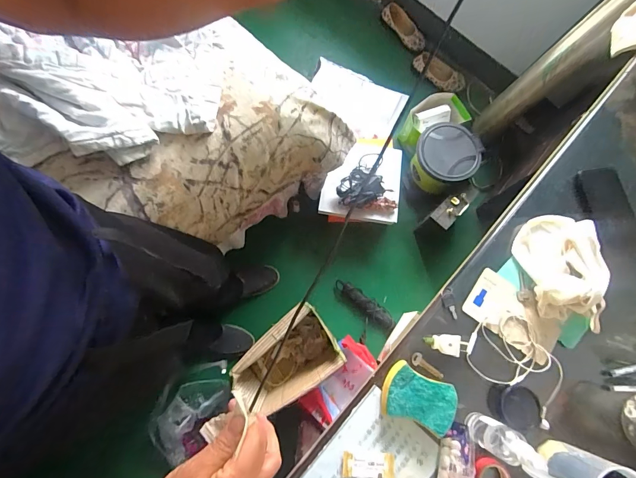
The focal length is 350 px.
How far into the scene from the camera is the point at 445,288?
1.940ft

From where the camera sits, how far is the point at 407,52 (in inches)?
67.76

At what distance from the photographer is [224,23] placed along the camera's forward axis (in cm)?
80.9

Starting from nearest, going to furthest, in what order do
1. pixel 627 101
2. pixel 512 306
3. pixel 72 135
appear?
pixel 512 306, pixel 72 135, pixel 627 101

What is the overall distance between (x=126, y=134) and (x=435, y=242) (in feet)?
3.609

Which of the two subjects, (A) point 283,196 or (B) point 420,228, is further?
(B) point 420,228

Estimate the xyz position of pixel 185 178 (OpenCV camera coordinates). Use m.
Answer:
(-0.279, -0.129, 0.754)

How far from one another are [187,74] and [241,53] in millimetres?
130

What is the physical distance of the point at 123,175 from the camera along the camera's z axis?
2.343ft

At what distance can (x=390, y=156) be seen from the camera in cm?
130.9

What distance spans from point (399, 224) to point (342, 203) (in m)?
0.296

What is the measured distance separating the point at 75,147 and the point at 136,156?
9.8cm

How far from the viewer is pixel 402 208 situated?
4.763ft

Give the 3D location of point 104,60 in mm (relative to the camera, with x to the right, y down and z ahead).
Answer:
(-430, -360, 721)

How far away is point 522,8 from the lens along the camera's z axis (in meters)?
1.267

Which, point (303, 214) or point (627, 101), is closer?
point (627, 101)

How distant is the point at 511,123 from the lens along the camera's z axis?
1441mm

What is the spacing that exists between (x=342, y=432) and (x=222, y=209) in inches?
22.05

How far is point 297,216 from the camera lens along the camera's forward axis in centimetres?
143.7

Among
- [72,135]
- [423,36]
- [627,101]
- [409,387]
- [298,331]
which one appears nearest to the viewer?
[409,387]

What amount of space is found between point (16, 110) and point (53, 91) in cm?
8.6

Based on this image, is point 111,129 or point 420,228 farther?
point 420,228

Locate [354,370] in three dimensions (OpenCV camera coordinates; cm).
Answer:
(12.5, 44.9, 121.1)
